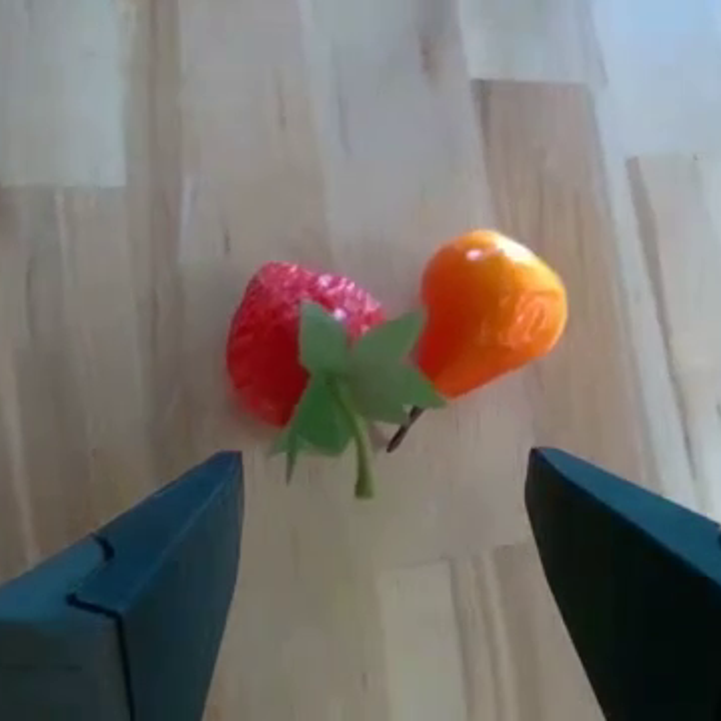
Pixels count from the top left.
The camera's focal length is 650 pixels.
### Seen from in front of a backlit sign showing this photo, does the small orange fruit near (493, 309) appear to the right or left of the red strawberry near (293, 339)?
right

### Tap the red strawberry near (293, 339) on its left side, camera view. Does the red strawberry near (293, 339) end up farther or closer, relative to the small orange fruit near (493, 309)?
closer

